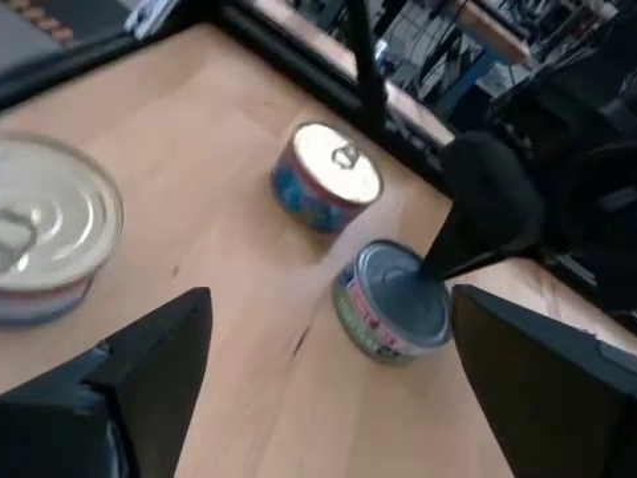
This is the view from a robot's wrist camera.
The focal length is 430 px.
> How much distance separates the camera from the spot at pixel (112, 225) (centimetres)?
19.7 cm.
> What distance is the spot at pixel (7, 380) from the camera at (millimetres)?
174 mm.
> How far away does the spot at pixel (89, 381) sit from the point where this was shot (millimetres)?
61 mm.
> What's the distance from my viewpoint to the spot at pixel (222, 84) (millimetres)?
407 mm.
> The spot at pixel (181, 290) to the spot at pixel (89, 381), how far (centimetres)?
19.4 cm.
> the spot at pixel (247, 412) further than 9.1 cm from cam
Yes.
